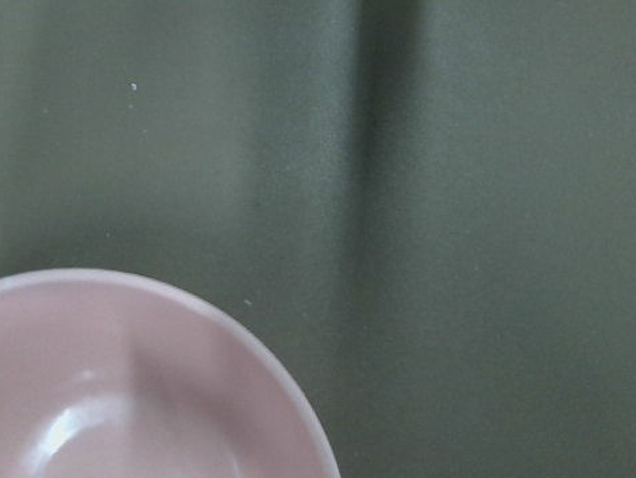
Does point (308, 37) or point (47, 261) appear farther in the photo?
point (308, 37)

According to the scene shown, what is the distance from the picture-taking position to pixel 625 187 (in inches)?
8.77

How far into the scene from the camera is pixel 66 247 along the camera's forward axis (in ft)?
0.70

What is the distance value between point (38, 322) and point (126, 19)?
12.7 centimetres

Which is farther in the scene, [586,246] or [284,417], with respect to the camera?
[586,246]

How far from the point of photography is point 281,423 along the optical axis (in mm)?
170

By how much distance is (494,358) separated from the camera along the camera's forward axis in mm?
207

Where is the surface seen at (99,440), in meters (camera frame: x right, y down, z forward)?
(-0.068, 0.063, 0.189)

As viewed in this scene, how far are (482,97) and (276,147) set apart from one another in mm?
76

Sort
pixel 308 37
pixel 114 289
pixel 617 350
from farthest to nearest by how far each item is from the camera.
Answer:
pixel 308 37, pixel 617 350, pixel 114 289

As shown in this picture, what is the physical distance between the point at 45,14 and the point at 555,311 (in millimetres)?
216

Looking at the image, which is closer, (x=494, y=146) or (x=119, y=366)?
(x=119, y=366)

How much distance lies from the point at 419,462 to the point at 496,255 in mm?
73

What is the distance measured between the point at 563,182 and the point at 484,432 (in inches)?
3.54

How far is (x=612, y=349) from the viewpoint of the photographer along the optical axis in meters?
0.21

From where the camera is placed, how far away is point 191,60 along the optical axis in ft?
0.76

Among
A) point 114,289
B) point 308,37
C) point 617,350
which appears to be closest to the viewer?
point 114,289

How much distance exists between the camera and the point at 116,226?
0.709ft

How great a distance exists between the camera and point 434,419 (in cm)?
20.2

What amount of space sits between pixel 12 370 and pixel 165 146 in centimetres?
9.3

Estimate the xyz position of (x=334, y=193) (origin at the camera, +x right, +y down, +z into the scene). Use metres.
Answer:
(0.006, -0.016, 0.220)

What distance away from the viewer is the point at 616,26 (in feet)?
0.78

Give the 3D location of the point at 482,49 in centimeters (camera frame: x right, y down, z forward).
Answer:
(6.0, -6.9, 23.5)
